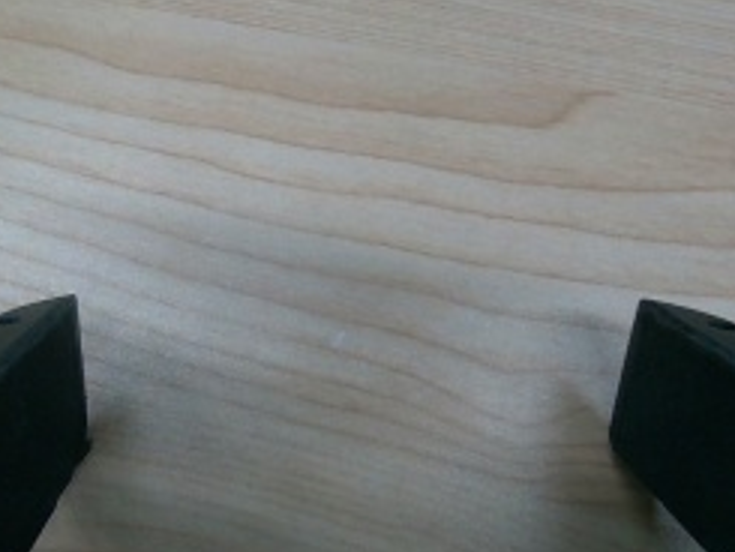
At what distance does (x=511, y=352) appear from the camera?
0.365 feet

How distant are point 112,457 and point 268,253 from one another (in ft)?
0.143

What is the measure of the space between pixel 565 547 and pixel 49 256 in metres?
0.096

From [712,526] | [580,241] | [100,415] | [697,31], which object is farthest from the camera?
[697,31]

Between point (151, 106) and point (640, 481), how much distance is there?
0.110 m

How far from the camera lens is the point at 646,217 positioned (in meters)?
0.128

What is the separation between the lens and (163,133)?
127 millimetres

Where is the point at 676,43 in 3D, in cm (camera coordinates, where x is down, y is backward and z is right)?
(-5.0, -15.2, 6.6)

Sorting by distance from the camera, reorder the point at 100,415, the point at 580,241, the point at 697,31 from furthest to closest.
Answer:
the point at 697,31 > the point at 580,241 > the point at 100,415

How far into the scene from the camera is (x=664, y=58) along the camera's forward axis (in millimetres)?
149

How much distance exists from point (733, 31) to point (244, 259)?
0.120 metres

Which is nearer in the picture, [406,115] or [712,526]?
[712,526]

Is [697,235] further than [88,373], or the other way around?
[697,235]

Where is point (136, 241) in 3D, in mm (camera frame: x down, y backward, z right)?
(-6, -114, -42)

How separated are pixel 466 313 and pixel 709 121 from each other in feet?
0.227

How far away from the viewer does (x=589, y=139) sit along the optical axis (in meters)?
0.136

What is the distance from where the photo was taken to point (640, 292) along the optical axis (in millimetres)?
120

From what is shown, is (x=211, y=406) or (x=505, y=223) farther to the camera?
(x=505, y=223)

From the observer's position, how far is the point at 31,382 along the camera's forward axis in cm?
7.0

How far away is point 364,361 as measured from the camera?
0.107 m

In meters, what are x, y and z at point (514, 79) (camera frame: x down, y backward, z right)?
(-0.041, -0.143, 0.030)

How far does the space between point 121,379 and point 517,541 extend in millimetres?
65

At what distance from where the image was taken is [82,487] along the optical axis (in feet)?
0.302
